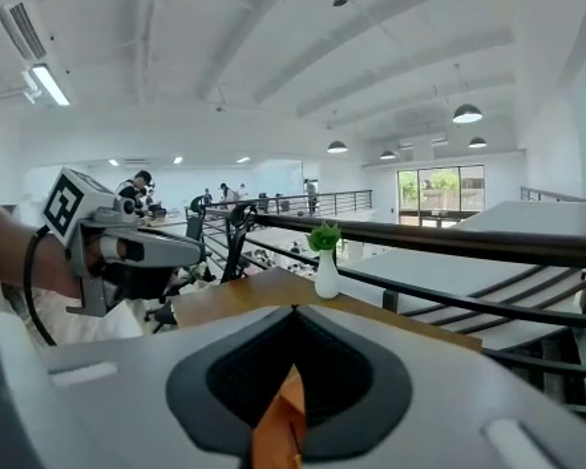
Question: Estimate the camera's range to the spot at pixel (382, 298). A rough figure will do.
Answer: I'd say 233 centimeters.

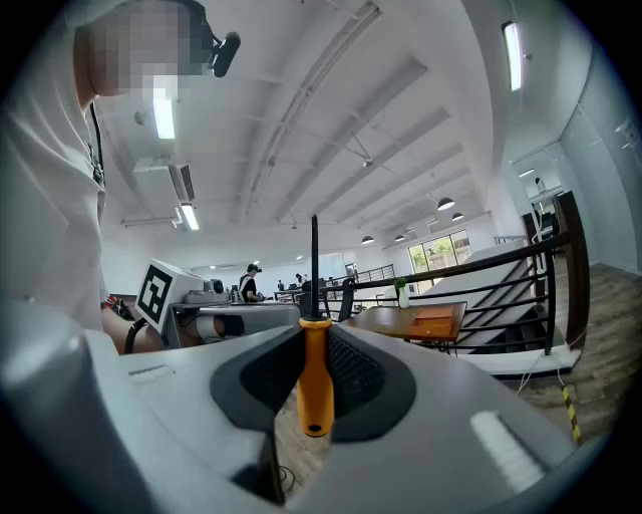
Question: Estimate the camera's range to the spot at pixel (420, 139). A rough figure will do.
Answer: I'd say 282 centimeters.

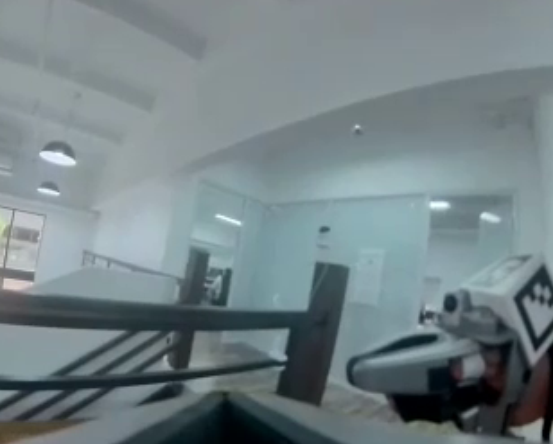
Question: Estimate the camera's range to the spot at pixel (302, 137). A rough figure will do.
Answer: I'd say 213 centimeters.

